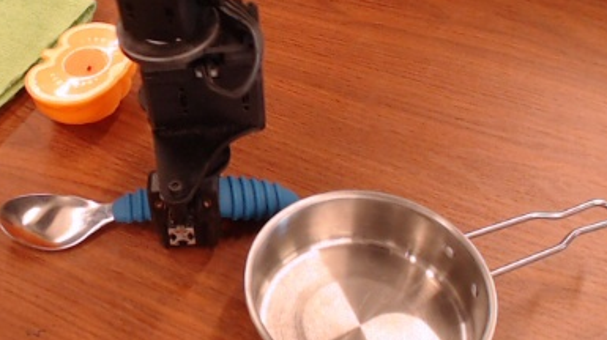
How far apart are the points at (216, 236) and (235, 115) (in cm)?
5.8
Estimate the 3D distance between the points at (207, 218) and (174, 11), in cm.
9.5
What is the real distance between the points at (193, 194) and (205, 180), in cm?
0.8
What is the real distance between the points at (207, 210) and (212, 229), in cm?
1.4
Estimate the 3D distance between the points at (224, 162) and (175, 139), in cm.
7.4
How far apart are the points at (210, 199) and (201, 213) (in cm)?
1.0
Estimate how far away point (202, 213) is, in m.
0.393
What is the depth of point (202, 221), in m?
0.397
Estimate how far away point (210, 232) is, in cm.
41.7
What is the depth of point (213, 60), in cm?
36.1
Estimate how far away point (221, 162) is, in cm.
45.7
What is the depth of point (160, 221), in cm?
39.8
